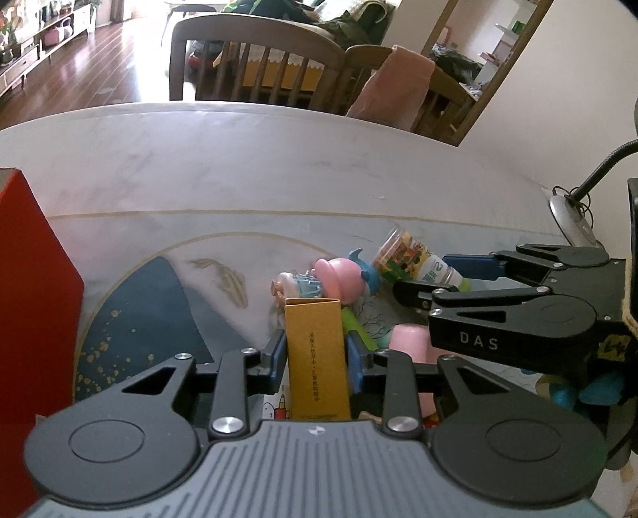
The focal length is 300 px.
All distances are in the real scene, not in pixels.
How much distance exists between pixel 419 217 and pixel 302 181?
132 millimetres

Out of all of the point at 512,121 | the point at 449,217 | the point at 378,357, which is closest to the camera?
the point at 378,357

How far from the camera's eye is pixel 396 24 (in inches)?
53.44

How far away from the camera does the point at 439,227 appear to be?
1.026 feet

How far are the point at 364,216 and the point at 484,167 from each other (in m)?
0.34

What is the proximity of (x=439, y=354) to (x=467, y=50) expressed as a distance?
196.31 inches

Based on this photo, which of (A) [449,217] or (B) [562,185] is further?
(B) [562,185]

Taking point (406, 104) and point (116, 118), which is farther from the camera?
point (406, 104)

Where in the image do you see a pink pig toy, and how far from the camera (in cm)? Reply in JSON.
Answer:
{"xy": [339, 275], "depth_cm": 20.1}

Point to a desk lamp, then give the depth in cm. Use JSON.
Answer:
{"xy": [570, 219], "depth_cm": 46.1}

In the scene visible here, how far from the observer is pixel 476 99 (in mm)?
2145

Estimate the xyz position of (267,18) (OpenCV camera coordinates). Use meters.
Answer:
(-0.121, -0.618, 0.547)

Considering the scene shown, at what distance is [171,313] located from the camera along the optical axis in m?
0.18

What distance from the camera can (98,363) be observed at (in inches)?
5.78

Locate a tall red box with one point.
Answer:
(32, 319)

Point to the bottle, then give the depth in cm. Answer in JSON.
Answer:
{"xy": [411, 259], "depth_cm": 21.3}

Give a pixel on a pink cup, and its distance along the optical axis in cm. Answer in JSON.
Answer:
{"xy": [407, 343], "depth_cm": 18.3}

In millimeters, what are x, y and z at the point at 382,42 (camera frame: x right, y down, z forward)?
(425, -1424, 1471)

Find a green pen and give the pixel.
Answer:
[355,323]

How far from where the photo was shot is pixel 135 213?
211 millimetres

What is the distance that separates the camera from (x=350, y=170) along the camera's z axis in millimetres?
317

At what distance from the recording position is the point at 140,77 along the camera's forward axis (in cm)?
163.8

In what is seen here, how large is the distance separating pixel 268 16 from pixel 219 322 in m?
1.95
